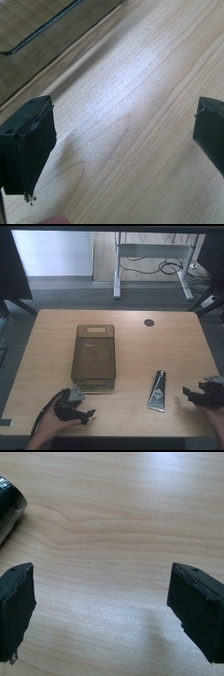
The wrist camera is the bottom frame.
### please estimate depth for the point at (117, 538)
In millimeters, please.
164 millimeters.

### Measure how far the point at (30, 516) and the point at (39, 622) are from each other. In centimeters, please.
9.7 centimeters.

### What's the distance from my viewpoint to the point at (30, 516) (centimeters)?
17.5 centimeters.

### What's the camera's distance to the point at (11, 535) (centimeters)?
16.4 centimeters.

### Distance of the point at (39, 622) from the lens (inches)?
5.1 inches.

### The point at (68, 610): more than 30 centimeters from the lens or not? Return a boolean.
False

